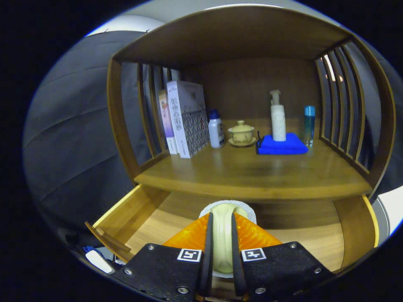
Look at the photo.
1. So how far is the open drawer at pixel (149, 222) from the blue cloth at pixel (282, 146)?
The distance from the open drawer at pixel (149, 222) to the blue cloth at pixel (282, 146) is 41.7 cm.
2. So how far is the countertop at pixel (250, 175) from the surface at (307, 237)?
The distance from the countertop at pixel (250, 175) to the surface at (307, 237) is 20.2 cm.
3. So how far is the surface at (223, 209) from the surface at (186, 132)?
The distance from the surface at (223, 209) to the surface at (186, 132) is 27.5 cm.
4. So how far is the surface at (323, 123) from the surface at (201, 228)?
The distance from the surface at (323, 123) to the surface at (201, 228) is 50.9 cm.
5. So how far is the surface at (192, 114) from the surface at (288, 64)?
The distance from the surface at (192, 114) to the surface at (288, 64) is 39.9 cm.
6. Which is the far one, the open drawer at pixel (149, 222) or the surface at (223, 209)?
Of the open drawer at pixel (149, 222) and the surface at (223, 209), the more remote from the camera is the open drawer at pixel (149, 222).
